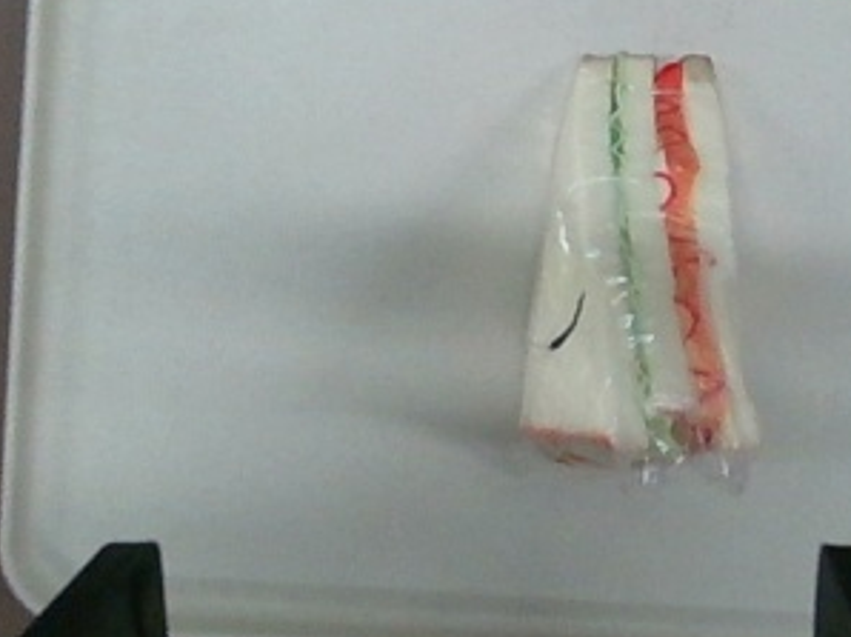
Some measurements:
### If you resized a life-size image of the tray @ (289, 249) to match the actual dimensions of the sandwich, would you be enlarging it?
no

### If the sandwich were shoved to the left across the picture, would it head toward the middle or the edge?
the middle

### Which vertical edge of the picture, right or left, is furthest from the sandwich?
left

